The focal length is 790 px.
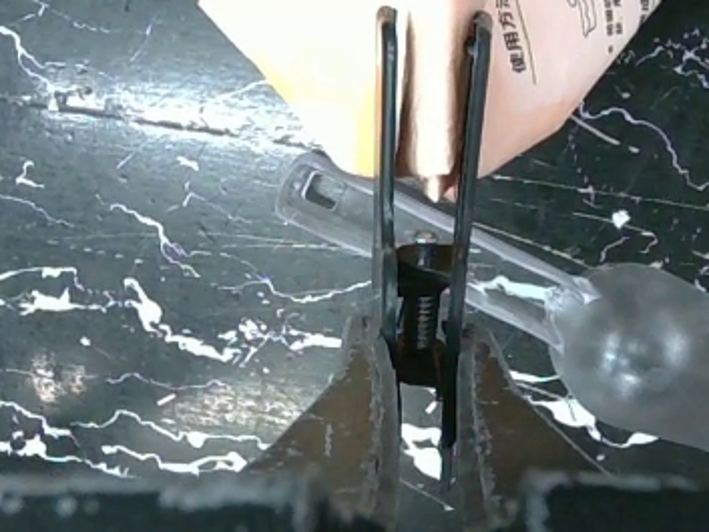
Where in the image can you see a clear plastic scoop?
[677,358]

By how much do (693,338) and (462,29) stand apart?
206 mm

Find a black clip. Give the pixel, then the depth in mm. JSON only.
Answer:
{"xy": [426, 284], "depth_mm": 132}

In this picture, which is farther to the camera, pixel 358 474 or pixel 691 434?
pixel 691 434

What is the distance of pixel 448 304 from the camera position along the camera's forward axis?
13.3cm

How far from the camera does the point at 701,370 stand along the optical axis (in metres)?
0.292

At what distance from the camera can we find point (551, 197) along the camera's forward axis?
11.51 inches

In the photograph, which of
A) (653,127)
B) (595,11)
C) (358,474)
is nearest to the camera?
(358,474)

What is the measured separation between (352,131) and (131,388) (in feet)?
0.639

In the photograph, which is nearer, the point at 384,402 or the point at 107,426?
the point at 384,402

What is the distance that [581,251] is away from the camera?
296mm

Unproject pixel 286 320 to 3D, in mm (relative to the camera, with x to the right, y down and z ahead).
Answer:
(-26, 21, 319)

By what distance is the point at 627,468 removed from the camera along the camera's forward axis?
31.5cm

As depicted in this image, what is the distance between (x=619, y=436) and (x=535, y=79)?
7.55 inches

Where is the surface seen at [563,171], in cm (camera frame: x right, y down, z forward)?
(7.9, -3.6, 28.9)

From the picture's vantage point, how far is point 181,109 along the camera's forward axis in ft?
0.998

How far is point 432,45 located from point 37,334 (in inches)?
10.22

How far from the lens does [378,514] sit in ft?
0.243

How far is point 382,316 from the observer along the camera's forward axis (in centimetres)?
13.2
